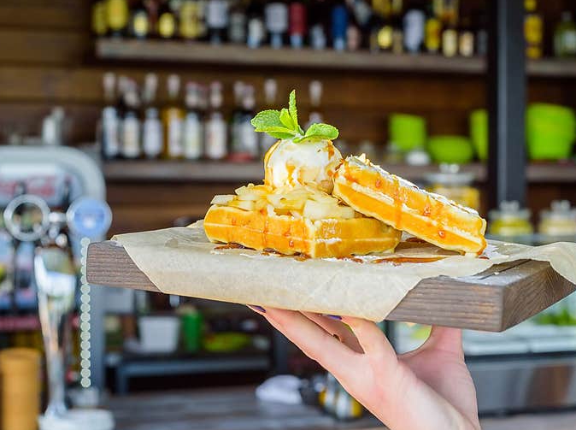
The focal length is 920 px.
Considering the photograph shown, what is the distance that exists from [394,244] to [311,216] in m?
0.12

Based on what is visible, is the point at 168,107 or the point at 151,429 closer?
the point at 151,429

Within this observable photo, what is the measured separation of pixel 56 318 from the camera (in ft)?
7.10

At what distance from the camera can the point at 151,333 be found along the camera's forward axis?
3398mm

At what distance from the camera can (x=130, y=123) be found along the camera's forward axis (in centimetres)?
357

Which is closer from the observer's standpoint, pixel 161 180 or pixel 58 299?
pixel 58 299

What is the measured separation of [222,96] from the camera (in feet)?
13.1

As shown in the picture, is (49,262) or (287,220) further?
(49,262)

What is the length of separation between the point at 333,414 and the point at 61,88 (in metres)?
2.11

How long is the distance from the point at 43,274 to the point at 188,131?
1583 mm

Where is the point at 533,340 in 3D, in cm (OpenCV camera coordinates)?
(62, 32, 232)

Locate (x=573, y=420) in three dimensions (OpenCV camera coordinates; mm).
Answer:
(715, 515, 2310)

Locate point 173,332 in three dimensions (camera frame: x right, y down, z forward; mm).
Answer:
(-431, 439, 3422)

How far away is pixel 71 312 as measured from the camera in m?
2.21

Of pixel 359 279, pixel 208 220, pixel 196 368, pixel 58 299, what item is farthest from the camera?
pixel 196 368

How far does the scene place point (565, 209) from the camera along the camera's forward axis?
8.28ft

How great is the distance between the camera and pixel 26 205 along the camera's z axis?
3.09m

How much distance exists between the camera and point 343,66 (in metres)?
3.79

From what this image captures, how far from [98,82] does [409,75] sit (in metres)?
1.42

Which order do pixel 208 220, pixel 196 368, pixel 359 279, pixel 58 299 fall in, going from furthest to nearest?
1. pixel 196 368
2. pixel 58 299
3. pixel 208 220
4. pixel 359 279

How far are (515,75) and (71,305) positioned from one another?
4.95 feet

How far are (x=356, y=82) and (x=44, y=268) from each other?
237 cm

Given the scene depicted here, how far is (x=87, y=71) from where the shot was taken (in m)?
3.83
